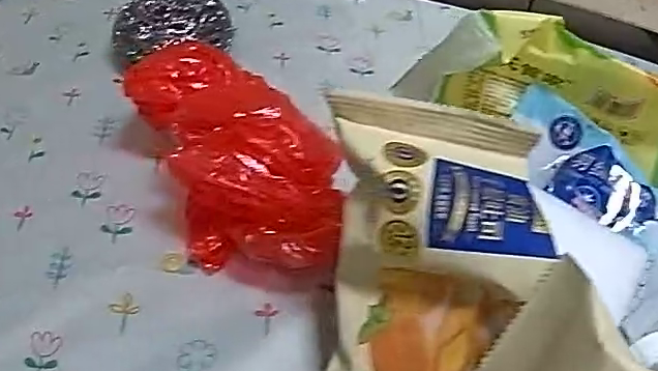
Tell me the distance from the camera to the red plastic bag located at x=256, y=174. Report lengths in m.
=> The camera is separated from the red plastic bag located at x=256, y=174 by 0.257 m.
